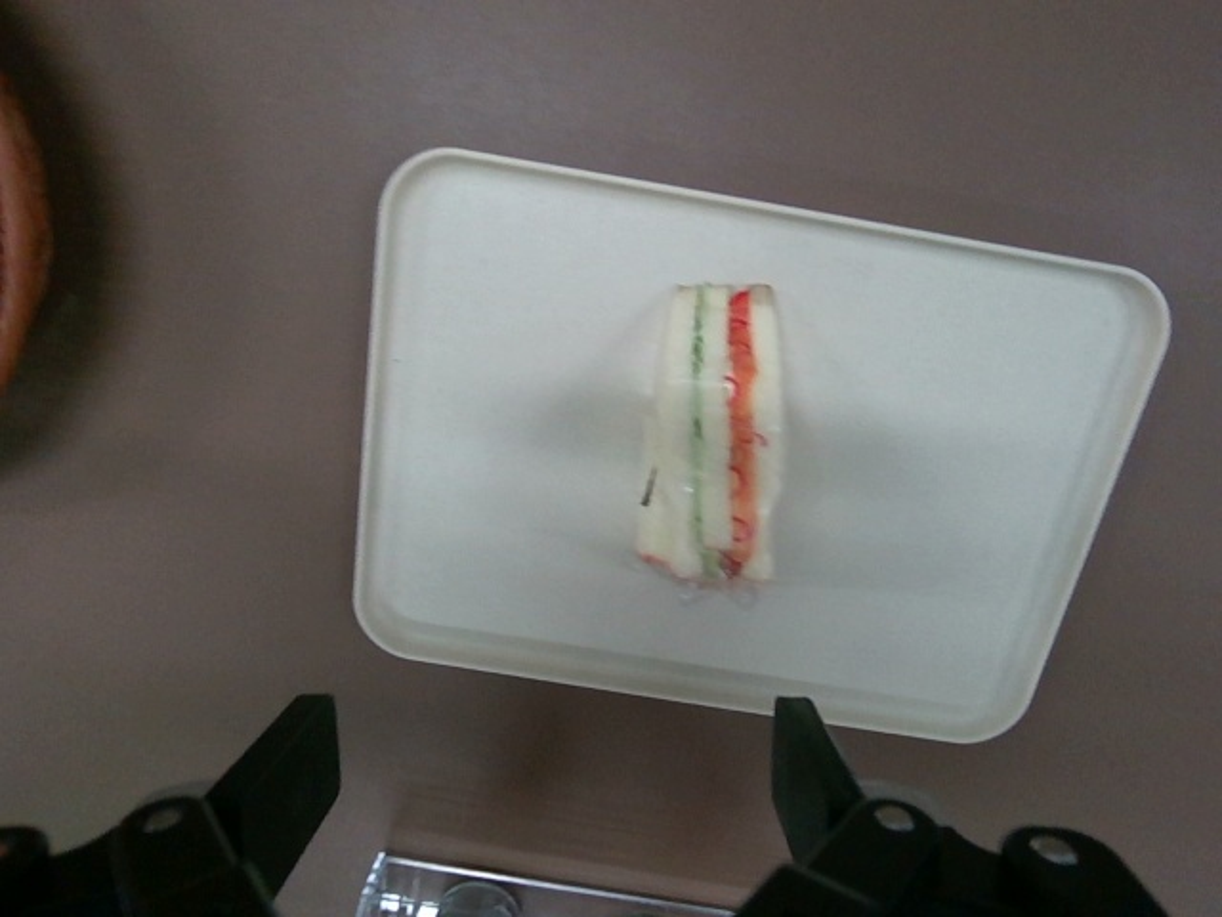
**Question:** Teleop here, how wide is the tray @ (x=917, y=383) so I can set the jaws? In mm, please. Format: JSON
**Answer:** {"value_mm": 270}

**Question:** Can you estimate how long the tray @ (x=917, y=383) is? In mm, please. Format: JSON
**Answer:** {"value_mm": 387}

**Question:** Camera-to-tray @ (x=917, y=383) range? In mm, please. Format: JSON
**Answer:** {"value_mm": 371}

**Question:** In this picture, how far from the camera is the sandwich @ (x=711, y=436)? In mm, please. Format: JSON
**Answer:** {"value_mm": 342}

